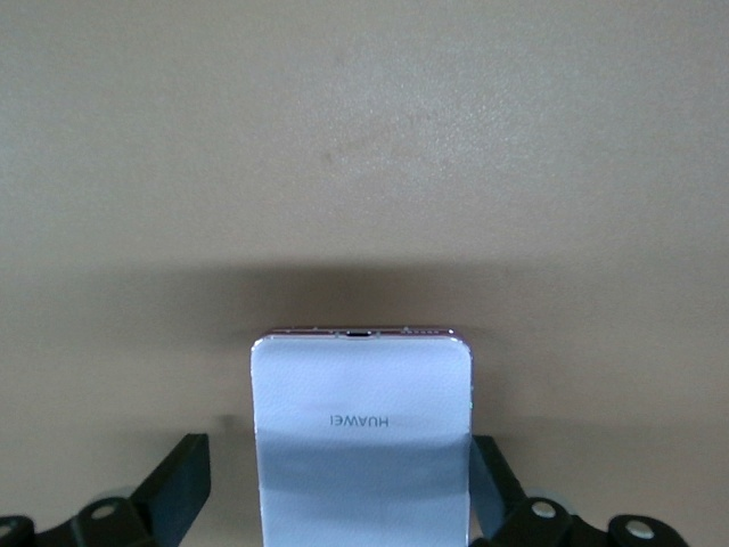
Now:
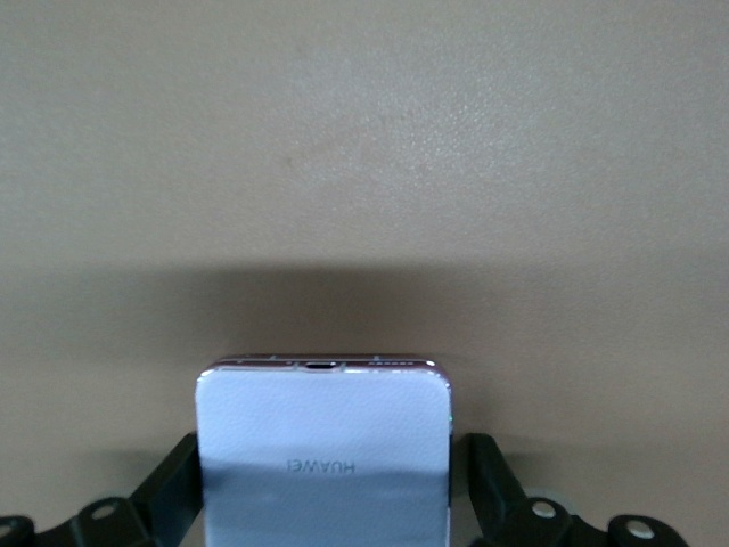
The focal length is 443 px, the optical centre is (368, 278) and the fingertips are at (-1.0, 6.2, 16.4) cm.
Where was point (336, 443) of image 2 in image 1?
[373, 400]
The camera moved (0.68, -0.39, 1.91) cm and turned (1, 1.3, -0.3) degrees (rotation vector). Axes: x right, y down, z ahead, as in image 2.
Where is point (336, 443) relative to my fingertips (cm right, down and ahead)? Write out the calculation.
In image 1: (373, 400)
Lens distortion: small
With the camera's turn undone = (373, 400) rotated by (-1, -1.3, 0.3) degrees = (362, 408)
Disparity in y = 408 - 443 = -35 px
Pixels from centre = 408 - 278 = 130 px
Depth = (focal length * move down - pixels from centre * move ahead) / disparity = (443 * (-0.39) - 130 * 1.91) / (-35) = (-172.77 - 248.3) / (-35) = -421.07 / (-35) = 12.0 cm
Right of the camera = (x - centre x) * depth / focal length = (336 - 368) * 12.0 / 443 = -0.9 cm
Down from the camera = (y - centre y) * depth / focal length = (443 - 278) * 12.0 / 443 = 4.5 cm
From the fingertips = (right, down, depth) - fingertips = (-0.9, 4.5, 12.0) - (-1.0, 6.2, 16.4) = (0.1, -1.7, -4.4) cm
Would closing now pinch that exact spot? no
